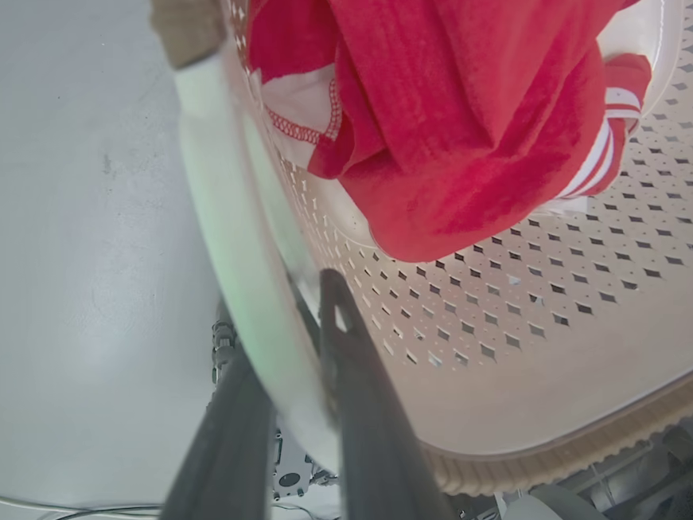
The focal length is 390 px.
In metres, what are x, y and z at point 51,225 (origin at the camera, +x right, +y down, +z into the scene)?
(-0.310, -0.036, 0.383)

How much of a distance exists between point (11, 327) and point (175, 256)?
0.207 m

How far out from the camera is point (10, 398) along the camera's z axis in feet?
1.445

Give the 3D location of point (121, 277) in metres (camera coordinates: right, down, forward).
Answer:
(-0.254, 0.020, 0.423)

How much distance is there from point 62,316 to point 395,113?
0.450 metres

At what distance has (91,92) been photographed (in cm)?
35.1

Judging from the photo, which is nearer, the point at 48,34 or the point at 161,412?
the point at 48,34

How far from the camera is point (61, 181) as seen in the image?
0.371m

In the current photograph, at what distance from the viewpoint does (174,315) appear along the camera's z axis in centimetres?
45.9

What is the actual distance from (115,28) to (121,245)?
8.47 inches

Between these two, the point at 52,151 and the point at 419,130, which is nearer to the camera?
the point at 419,130

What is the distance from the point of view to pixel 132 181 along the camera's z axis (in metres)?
0.388

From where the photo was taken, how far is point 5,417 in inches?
17.61

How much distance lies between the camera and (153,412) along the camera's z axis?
500 mm

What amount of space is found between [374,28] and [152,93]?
0.299 metres

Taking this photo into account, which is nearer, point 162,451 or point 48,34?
point 48,34

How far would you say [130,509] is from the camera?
1.808 feet

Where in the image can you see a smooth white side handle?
[233, 236]
